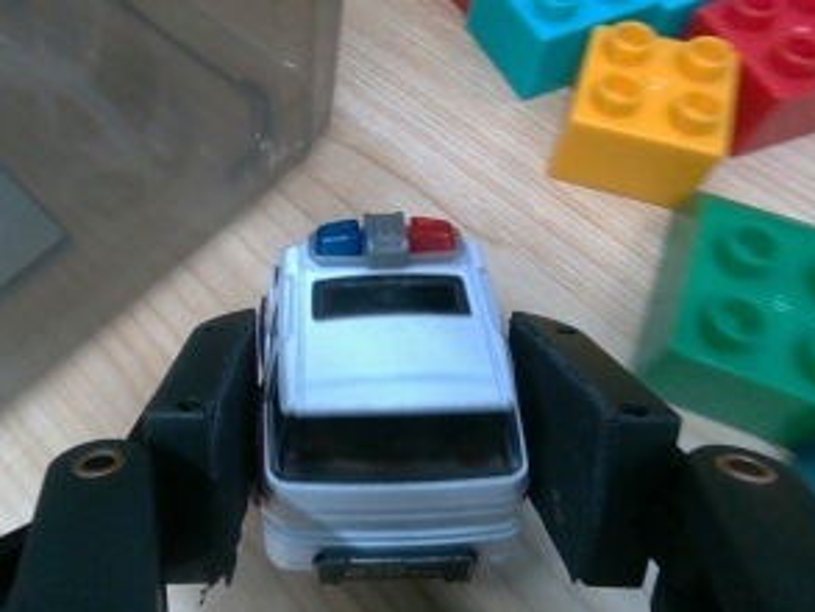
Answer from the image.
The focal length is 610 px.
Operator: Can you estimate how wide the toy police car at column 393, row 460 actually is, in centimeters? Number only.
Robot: 3.3
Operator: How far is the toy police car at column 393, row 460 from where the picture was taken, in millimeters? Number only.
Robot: 74
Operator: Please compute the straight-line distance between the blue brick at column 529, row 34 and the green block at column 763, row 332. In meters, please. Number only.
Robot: 0.087
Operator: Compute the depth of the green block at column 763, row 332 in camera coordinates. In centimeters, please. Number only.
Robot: 10.0
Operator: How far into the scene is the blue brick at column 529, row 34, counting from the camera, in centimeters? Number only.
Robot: 14.4
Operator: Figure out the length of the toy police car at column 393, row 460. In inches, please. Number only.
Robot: 2.1
